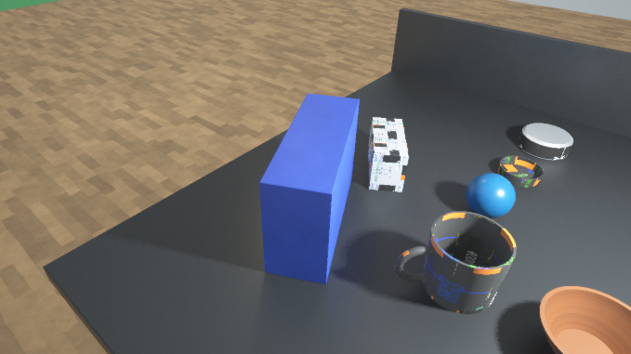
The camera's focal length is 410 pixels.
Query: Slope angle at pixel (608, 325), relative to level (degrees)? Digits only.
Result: 57
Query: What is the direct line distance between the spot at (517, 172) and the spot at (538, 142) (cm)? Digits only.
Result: 7.9
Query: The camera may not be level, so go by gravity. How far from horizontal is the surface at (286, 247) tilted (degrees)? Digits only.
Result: 90
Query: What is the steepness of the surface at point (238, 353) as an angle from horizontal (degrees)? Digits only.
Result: 0
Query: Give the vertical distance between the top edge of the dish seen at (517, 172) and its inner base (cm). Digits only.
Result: 1.5
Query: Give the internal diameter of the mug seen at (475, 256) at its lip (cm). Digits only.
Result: 8.7
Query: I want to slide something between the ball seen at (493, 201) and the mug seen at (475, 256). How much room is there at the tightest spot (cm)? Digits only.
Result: 8.4
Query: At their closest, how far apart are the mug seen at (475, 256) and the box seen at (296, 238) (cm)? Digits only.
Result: 7.9
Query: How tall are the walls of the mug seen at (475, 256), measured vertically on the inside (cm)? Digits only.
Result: 7.9
